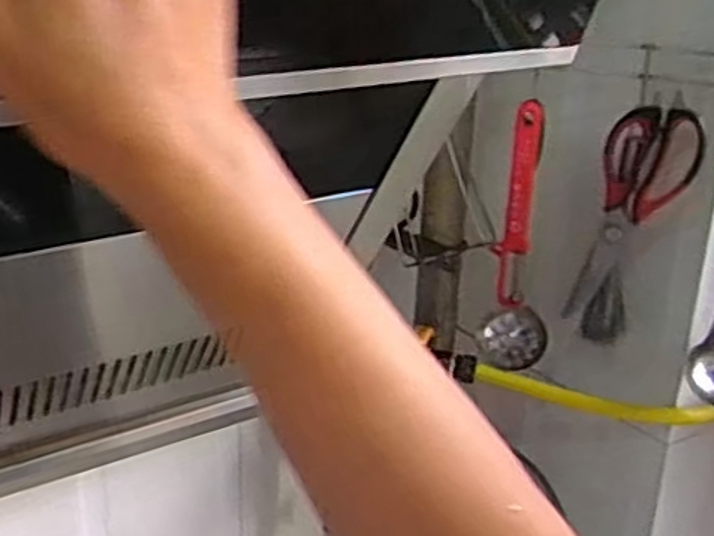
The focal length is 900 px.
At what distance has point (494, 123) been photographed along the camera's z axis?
0.913 metres

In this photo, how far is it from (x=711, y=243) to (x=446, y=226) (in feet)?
0.769

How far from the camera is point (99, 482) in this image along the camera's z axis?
0.865m

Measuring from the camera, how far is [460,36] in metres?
1.383

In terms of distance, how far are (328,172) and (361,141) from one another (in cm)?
10.0

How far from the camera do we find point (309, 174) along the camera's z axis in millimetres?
1143

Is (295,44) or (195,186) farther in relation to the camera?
(295,44)

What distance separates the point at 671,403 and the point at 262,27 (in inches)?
45.86

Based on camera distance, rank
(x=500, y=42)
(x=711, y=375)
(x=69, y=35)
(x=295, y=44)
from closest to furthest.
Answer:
(x=69, y=35) → (x=711, y=375) → (x=500, y=42) → (x=295, y=44)

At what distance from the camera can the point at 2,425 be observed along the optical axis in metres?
0.802

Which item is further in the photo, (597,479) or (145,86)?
(597,479)

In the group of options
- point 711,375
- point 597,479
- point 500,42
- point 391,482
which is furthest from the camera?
point 500,42

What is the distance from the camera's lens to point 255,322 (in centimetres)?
31.6

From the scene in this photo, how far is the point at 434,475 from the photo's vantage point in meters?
0.323

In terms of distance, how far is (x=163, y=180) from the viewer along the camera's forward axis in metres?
0.291

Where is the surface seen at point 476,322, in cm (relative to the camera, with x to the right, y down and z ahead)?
(11.6, 5.3, 87.8)

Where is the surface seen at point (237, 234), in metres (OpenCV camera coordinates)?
(-0.040, -0.011, 0.299)

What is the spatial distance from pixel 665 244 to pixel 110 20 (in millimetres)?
635

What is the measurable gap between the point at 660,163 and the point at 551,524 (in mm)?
483

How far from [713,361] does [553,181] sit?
8.69 inches

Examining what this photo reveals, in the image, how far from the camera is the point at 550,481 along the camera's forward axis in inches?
39.11

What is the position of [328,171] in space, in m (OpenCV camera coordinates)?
(-0.035, -0.118, 1.104)

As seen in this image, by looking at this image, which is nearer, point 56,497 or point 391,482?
point 391,482
